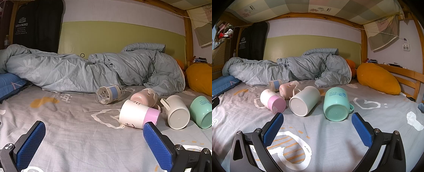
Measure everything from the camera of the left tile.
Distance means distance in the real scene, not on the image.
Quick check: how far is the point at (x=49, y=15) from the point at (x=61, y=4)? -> That's roughly 16.3cm.
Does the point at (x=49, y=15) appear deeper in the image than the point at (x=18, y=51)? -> yes
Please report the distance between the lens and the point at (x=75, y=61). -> Approximately 64.9cm.
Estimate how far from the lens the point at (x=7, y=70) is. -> 50.5cm or so.
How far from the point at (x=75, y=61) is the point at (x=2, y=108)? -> About 46.6cm apart.
